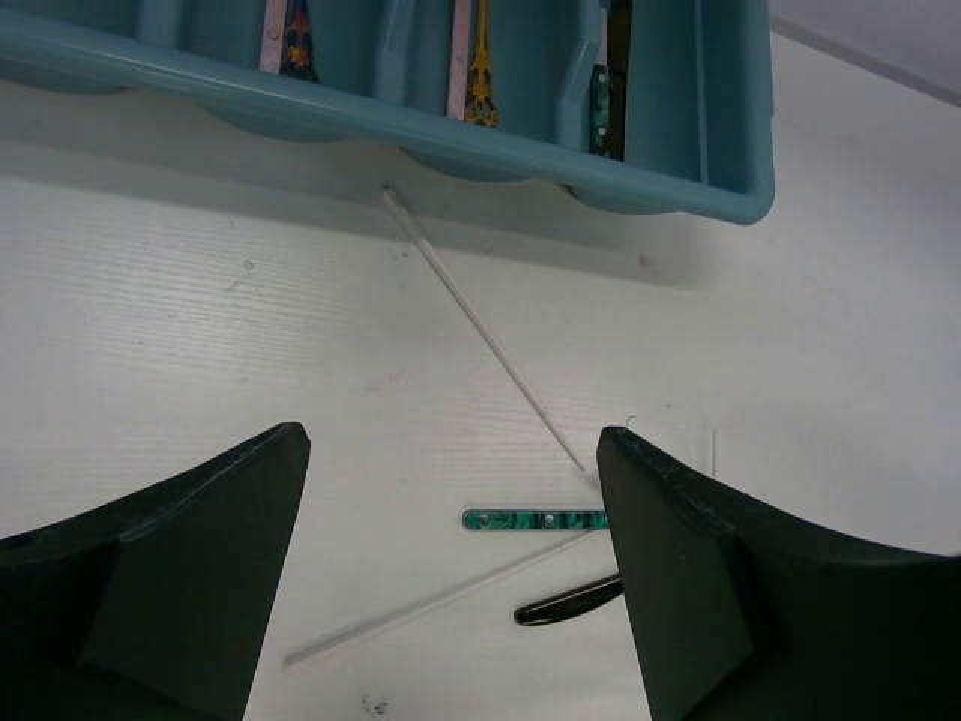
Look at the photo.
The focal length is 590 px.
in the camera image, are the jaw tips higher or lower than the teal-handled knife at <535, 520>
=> The jaw tips are higher in the camera image.
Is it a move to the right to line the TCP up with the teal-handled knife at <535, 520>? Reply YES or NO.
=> YES.
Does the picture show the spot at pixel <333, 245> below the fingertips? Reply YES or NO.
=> NO.
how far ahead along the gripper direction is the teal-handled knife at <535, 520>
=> 8.6cm ahead.
